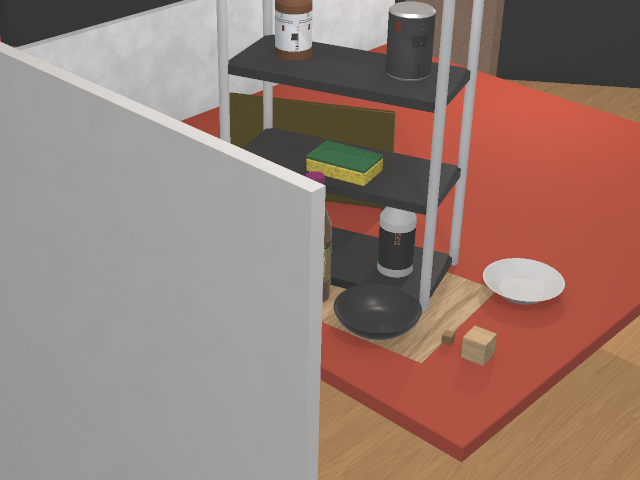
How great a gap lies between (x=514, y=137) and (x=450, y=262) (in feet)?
1.998

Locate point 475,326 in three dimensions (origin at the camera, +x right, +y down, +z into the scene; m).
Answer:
(0.249, 0.139, 1.712)

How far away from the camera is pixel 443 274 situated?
190.5 centimetres

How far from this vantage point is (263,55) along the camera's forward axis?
1.799 metres

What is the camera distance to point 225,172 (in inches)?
43.50

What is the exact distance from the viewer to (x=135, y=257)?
1287mm

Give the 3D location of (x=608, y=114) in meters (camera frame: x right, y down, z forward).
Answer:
(0.692, -0.301, 2.564)

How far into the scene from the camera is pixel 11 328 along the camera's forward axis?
1.604 m

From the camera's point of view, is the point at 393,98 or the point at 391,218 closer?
the point at 393,98

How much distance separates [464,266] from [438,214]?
0.197 meters

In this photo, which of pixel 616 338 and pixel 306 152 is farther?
pixel 616 338

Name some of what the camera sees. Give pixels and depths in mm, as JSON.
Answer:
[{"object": "sponge", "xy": [345, 162], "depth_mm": 1792}, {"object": "cube", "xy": [478, 345], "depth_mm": 1676}]

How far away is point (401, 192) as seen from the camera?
176.8cm

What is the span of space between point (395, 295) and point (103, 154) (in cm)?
70.1

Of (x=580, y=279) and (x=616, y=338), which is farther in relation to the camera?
(x=616, y=338)

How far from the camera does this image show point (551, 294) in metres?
1.847

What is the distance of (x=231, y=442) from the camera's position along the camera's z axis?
1.289 meters

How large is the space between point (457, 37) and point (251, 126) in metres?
2.391
